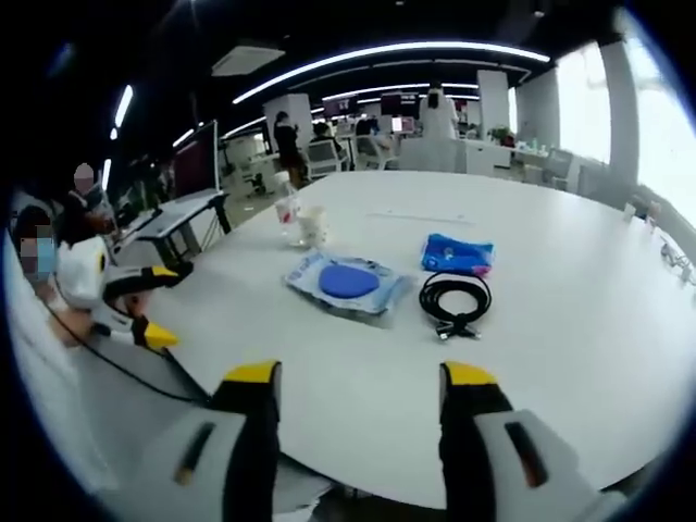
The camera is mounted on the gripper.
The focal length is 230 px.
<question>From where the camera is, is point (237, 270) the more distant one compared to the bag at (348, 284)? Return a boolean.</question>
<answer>True</answer>
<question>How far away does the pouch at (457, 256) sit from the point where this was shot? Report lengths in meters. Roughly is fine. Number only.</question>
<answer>0.40</answer>
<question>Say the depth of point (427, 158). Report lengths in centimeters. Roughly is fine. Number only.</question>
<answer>130</answer>
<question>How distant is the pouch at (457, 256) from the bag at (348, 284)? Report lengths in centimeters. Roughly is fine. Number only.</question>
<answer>21</answer>
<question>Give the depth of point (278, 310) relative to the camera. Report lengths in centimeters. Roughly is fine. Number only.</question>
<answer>35</answer>
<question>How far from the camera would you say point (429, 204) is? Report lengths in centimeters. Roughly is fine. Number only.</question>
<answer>66</answer>
